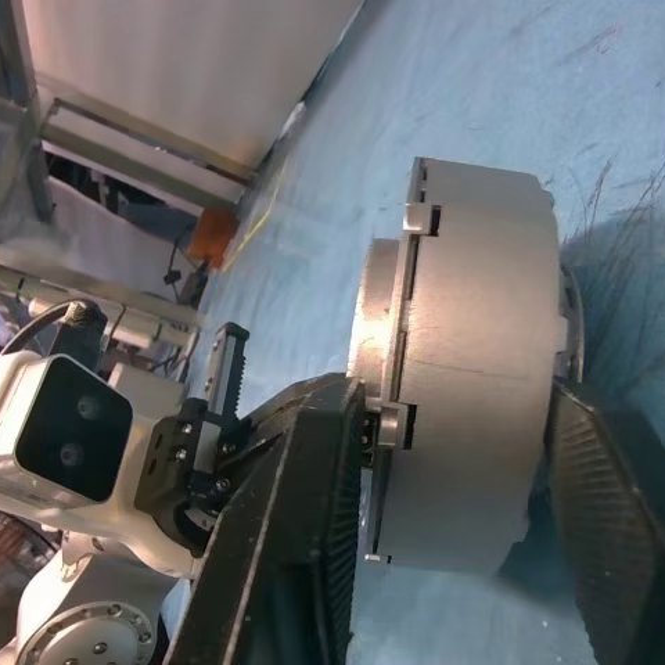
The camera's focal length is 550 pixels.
[request] please estimate depth for the motor housing seen at (485, 417)
[reply] 9.2 cm.
[request] What length does the motor housing seen at (485, 417) have?
[reply] 8.4 cm.
[request] Give your best guess for how wide the motor housing seen at (485, 417) is.
[reply] 3.7 cm.
